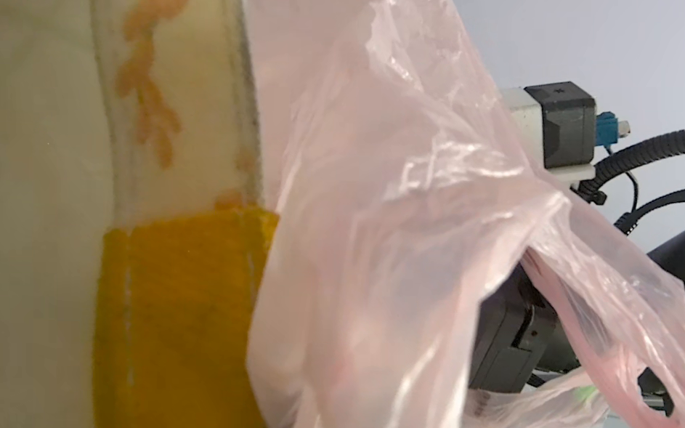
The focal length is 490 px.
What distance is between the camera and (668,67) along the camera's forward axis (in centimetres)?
56.1

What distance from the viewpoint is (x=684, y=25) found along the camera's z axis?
1.748 feet

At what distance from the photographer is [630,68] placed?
578mm

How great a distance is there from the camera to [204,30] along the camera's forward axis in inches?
3.42

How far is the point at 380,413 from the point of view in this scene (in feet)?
0.265

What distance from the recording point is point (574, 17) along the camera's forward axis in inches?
22.80

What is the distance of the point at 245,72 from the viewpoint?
0.089m
